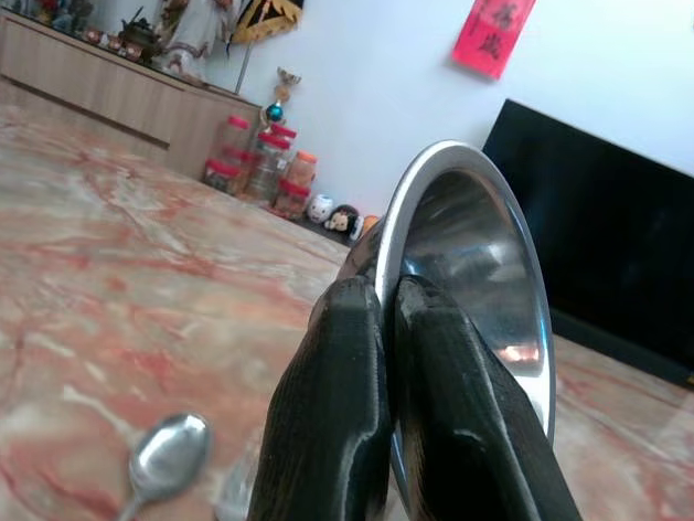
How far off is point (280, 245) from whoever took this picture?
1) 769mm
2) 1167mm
1
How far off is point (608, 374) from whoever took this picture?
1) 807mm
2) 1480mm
1
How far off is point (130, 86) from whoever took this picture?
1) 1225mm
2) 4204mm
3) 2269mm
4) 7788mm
1
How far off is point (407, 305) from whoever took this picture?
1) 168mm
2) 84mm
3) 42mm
2
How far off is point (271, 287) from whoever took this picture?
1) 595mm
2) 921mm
1
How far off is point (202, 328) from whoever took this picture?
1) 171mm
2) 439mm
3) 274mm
2
